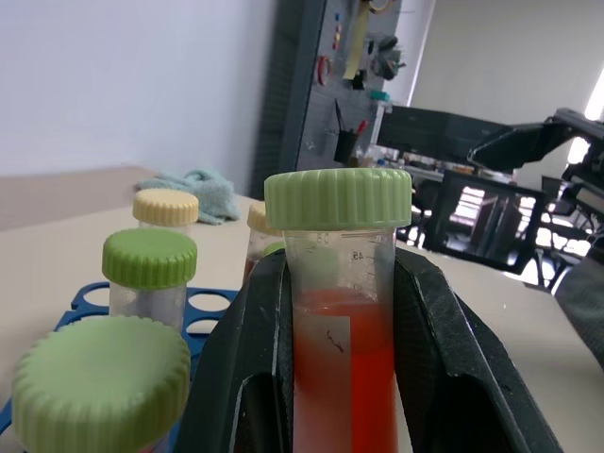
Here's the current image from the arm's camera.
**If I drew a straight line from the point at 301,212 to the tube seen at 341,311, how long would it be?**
23 millimeters

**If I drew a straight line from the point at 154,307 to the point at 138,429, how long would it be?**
70 millimeters

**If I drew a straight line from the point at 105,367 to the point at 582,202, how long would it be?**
265 millimeters

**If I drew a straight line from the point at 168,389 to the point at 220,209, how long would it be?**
488 millimeters

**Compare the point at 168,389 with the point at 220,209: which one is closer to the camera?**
The point at 168,389

